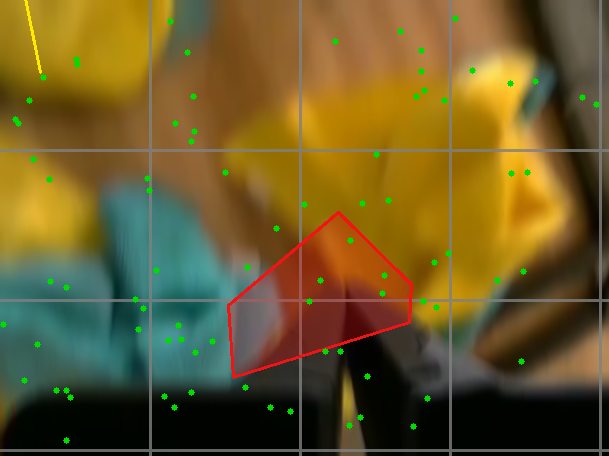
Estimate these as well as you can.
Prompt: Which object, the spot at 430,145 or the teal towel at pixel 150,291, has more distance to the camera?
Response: the spot at 430,145

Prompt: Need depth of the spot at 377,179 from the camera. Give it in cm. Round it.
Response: 30 cm

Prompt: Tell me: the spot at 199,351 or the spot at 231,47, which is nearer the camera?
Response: the spot at 199,351

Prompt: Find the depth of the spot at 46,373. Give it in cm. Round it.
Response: 22 cm

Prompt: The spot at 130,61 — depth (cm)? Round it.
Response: 26 cm

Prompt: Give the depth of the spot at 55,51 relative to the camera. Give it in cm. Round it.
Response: 24 cm

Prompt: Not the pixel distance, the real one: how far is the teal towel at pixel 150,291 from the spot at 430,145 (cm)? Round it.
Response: 20 cm

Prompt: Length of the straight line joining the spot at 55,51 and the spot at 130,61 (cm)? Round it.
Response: 4 cm

